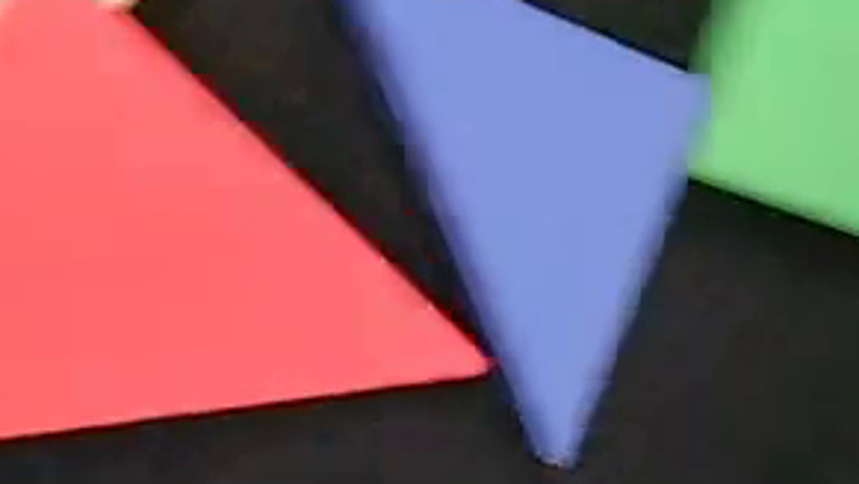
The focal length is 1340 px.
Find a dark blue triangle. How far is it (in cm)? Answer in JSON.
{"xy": [544, 128], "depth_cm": 15.4}
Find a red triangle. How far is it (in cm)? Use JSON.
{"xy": [66, 246], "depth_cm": 14.0}
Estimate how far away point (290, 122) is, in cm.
15.7
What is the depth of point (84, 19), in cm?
13.5
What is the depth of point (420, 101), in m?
0.15
